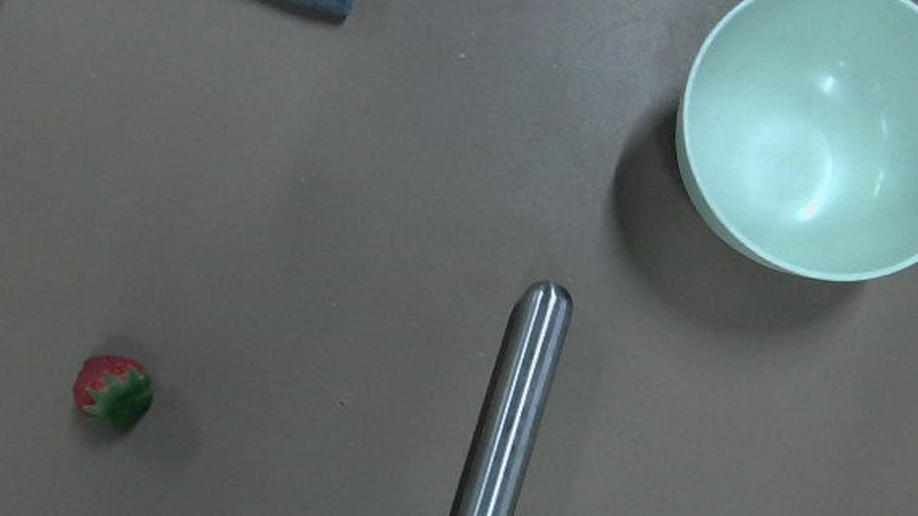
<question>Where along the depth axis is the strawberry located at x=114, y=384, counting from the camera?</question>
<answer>324 mm</answer>
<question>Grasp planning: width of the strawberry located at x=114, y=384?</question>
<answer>32 mm</answer>
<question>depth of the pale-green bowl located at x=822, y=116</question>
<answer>361 mm</answer>
